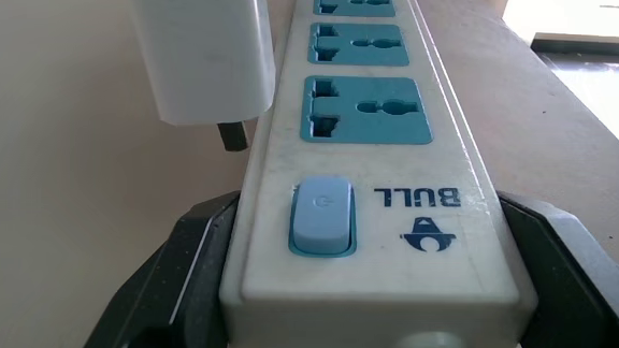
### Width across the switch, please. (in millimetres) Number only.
12

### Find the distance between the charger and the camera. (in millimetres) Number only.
75

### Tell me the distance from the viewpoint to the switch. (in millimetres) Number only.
81

